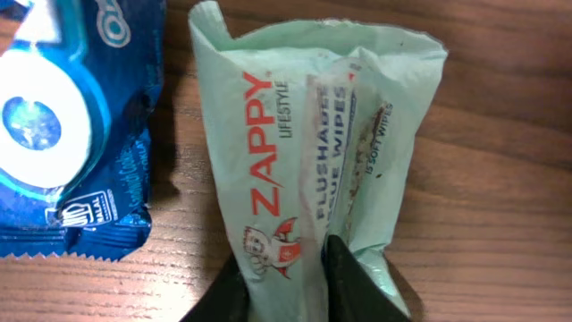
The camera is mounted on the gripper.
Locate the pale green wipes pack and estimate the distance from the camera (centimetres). (x=286, y=152), 7.6 cm
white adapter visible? nope
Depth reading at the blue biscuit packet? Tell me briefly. I'd estimate 6.1 cm.
